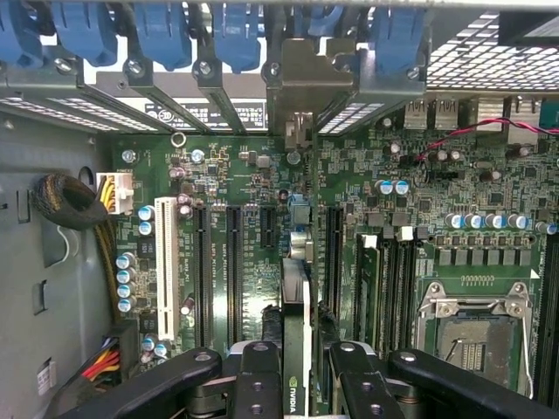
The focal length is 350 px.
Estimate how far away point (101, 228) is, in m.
0.20
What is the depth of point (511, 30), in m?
0.08
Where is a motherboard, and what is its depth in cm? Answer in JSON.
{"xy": [437, 188], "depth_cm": 21.4}
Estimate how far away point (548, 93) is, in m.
0.18
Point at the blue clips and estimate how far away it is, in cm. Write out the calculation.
Location: (236, 35)
Edges: (213, 39), (256, 36)
Size in pixels = √((256 − 213)² + (39 − 36)²) = 43 px
Real size ≈ 1.1 cm
Depth = focal length × real size ÷ size in pixels = 350 × 1.1 ÷ 43 = 9.0 cm
